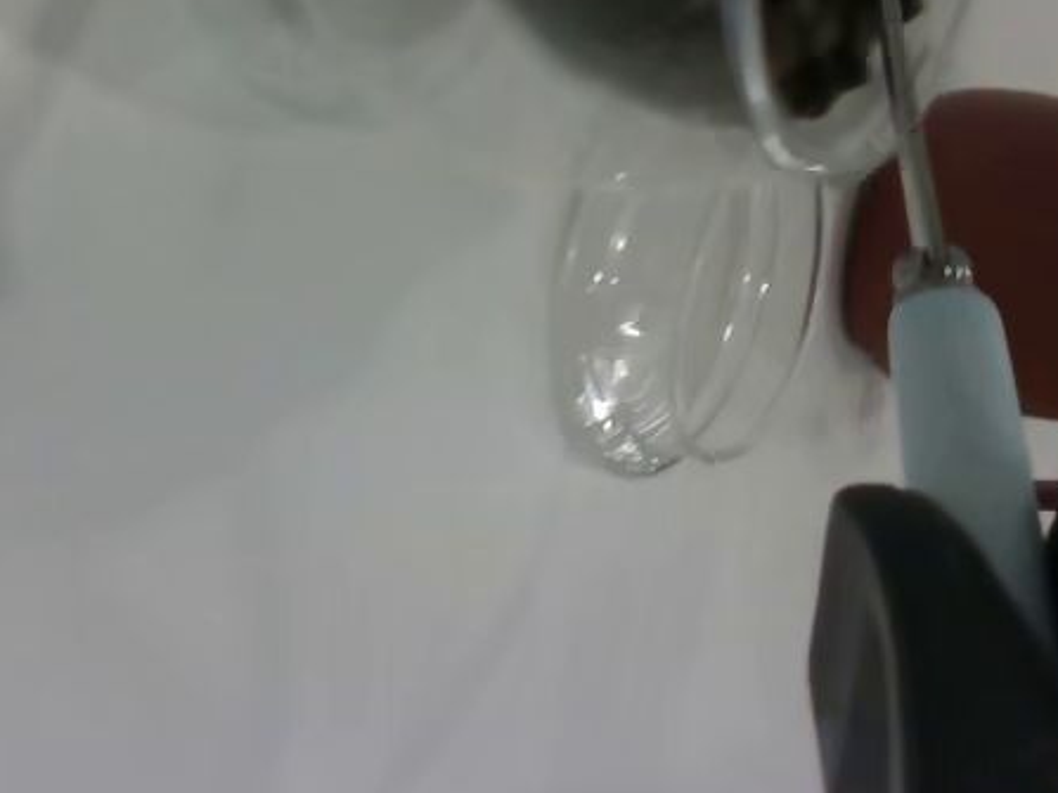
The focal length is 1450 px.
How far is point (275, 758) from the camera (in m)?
0.26
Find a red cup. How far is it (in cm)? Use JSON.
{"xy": [1042, 223], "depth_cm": 38.0}
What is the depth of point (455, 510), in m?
0.29
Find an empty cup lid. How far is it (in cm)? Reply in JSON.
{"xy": [685, 320], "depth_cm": 34.9}
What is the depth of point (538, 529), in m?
0.31
